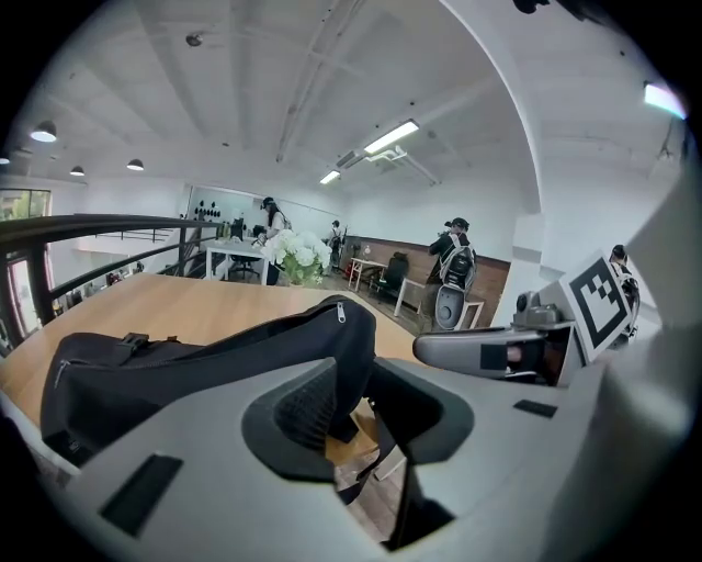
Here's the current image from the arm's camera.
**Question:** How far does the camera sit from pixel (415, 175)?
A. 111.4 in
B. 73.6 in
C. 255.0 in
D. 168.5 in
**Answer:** A.

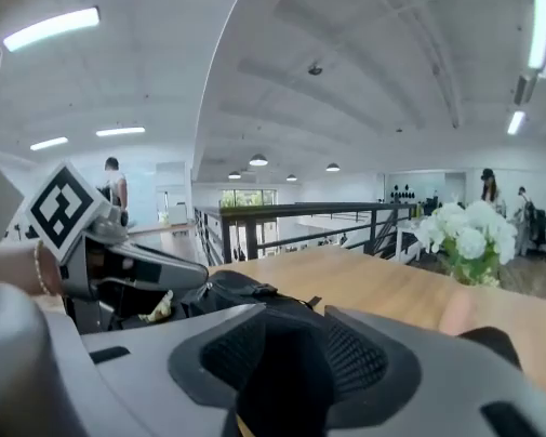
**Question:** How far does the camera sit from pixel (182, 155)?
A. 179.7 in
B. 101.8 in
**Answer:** A.

